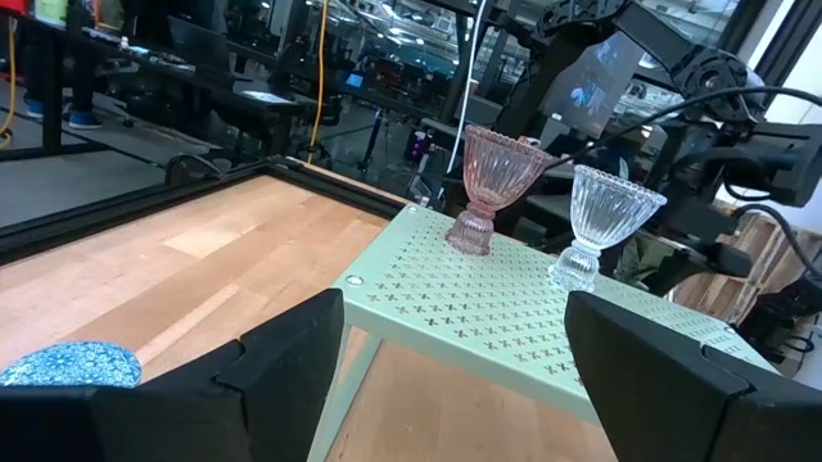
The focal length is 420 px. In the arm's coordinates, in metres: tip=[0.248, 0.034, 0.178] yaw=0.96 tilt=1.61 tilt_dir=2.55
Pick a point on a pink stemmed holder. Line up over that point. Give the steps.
Pink stemmed holder: pixel (504, 164)
Spot straight below the gripper: below the picture
Error right in the picture ≈ 0.045 m
Error up in the picture ≈ 0.197 m
Picture right, in the arm's axes = (cos(yaw), sin(yaw)) = (cos(0.96), sin(0.96)) = (0.574, 0.819)
Picture up, in the arm's axes = (-sin(yaw), cos(yaw)) = (-0.819, 0.574)
Move = error right · picture right + error up · picture up = 0.045 · (0.574, 0.819) + 0.197 · (-0.819, 0.574) = (-0.136, 0.150) m
Goal = tip + move = (0.248, 0.034) + (-0.136, 0.150) = (0.112, 0.184) m
Length of the move = √((-0.136)² + 0.150²) = 0.202 m
Lined up before moving (within 0.02 m)? 0.202 ≥ 0.02, so no
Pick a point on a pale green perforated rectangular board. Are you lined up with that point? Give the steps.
Pale green perforated rectangular board: pixel (472, 308)
Spot straight below the gripper: below the picture
Error right in the picture ≈ 0.041 m
Error up in the picture ≈ 0.118 m
Picture right, in the arm's axes = (cos(yaw), sin(yaw)) = (cos(0.96), sin(0.96)) = (0.574, 0.819)
Picture up, in the arm's axes = (-sin(yaw), cos(yaw)) = (-0.819, 0.574)
Move = error right · picture right + error up · picture up = 0.041 · (0.574, 0.819) + 0.118 · (-0.819, 0.574) = (-0.073, 0.101) m
Goal = tip + move = (0.248, 0.034) + (-0.073, 0.101) = (0.175, 0.135) m
Length of the move = √((-0.073)² + 0.101²) = 0.125 m
Lined up (within 0.02 m)? 0.125 ≥ 0.02, so no
